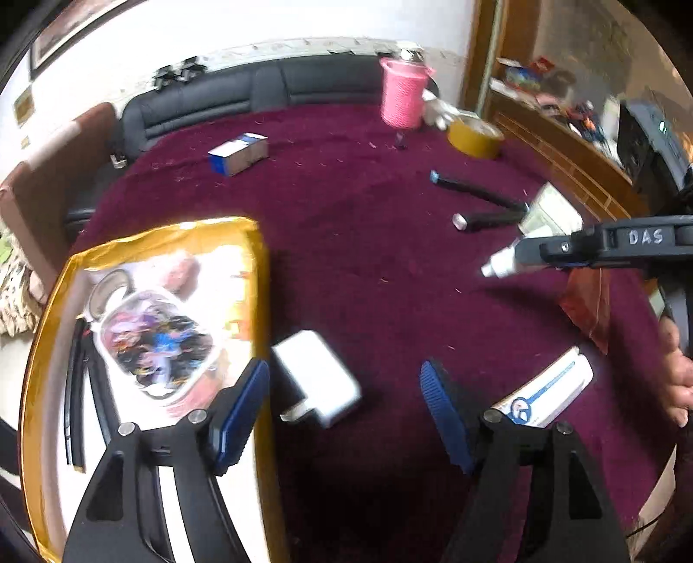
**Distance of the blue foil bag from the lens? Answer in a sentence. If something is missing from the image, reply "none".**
none

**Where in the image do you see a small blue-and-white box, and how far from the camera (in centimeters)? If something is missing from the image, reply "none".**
[238, 153], 30.5 centimetres

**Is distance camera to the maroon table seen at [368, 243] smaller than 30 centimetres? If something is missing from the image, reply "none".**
yes

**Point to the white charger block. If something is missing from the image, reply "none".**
[318, 383]

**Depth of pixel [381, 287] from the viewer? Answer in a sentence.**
The camera is separated from pixel [381, 287] by 21.3 centimetres.

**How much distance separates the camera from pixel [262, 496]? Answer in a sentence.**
Relative to the camera, pixel [262, 496] sits at a depth of 9.0 centimetres.

